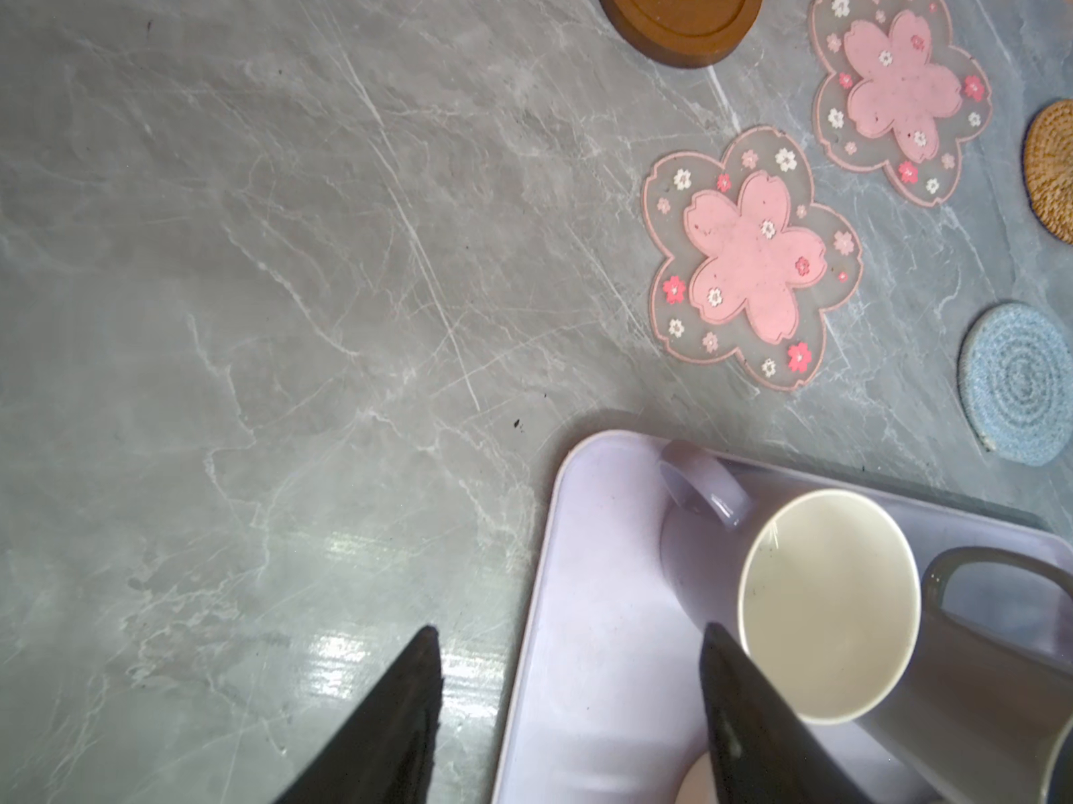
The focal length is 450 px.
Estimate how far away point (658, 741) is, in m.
0.25
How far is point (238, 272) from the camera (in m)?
0.22
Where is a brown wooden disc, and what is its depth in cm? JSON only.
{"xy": [679, 31], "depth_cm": 26.8}
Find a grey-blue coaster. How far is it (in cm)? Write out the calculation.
Position in the image: (1019, 380)
Edges: (1018, 303), (1018, 461)
Apparent span = 461 - 303 = 158 px
Physical span: about 10.5 cm
Distance from the camera = focal length * physical span / apparent span = 450 * 10.5 / 158 = 29.9 cm
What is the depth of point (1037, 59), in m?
0.35
